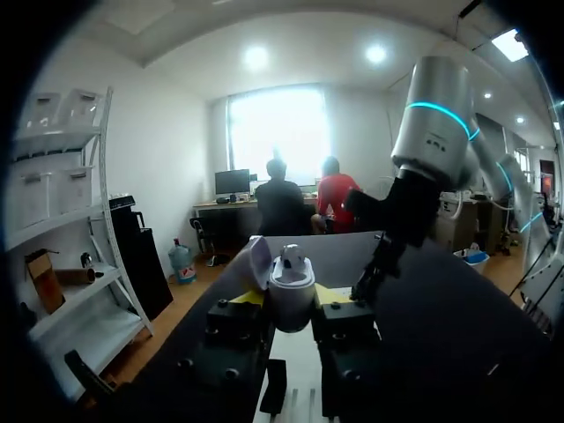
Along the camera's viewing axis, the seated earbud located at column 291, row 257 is 10.1 cm out.
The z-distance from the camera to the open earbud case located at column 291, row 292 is 8.9 cm.
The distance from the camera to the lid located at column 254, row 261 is 9.6 cm.
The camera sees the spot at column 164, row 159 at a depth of 175.8 cm.
